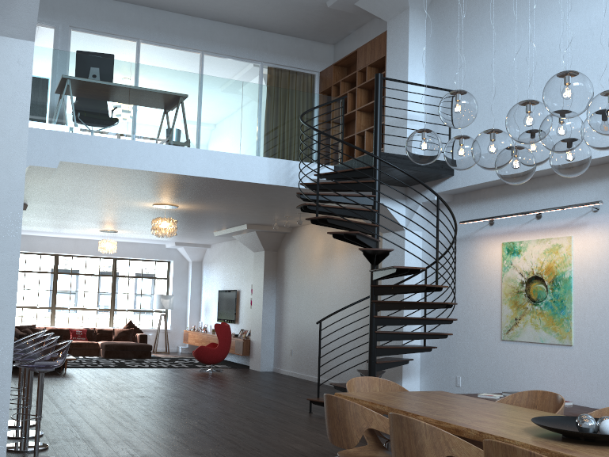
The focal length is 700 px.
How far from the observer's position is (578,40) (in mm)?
8080

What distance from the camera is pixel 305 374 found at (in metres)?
13.4

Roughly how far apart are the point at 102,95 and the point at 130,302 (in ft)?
38.2

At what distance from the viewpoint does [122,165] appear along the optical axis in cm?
853

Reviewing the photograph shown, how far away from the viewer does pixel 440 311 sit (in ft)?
32.4

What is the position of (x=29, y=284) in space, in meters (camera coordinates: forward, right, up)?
(18.19, -7.26, -1.48)

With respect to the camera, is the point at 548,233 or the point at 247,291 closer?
the point at 548,233

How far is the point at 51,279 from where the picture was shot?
18.4 meters

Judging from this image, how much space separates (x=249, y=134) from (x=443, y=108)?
5287 mm

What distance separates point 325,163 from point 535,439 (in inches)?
262

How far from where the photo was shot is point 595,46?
25.8ft

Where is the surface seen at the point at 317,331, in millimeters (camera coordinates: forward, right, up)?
(13138, 233, -1928)

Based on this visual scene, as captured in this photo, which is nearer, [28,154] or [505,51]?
[28,154]

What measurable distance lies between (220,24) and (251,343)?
6.71 metres

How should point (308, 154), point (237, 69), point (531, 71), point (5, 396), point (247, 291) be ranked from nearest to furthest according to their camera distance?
point (5, 396), point (531, 71), point (308, 154), point (237, 69), point (247, 291)

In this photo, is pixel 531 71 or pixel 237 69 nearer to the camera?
pixel 531 71

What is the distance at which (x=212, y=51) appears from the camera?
12.3 m

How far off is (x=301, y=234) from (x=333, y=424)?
9.78 m

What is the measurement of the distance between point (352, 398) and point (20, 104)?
9.83ft

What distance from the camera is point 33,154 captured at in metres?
8.08

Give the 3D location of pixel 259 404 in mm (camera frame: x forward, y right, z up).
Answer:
(9745, -632, -2456)

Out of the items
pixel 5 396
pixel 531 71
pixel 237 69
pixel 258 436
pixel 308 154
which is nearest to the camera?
pixel 5 396

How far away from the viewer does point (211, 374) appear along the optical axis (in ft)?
44.9
